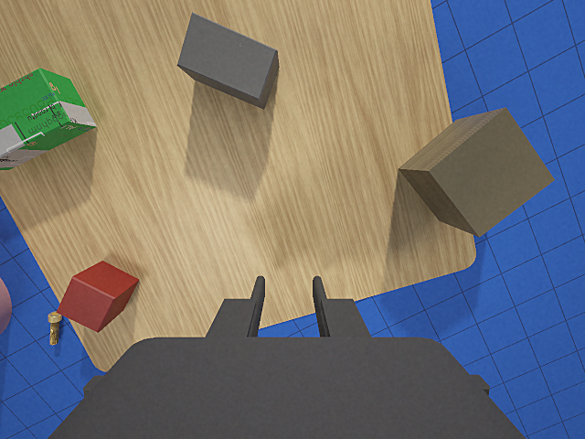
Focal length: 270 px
Looking through the camera, the block seen at (477, 171) is about 0.137 m away.
Looking through the camera, the box seen at (39, 116) is about 0.148 m away.
Looking through the camera, the bolt seen at (54, 326) is about 0.195 m away.
Looking through the camera, the point at (373, 62) is about 0.163 m away.
Looking through the camera, the point at (44, 415) is about 0.218 m away.
Looking through the camera, the point at (415, 186) is about 0.173 m away.
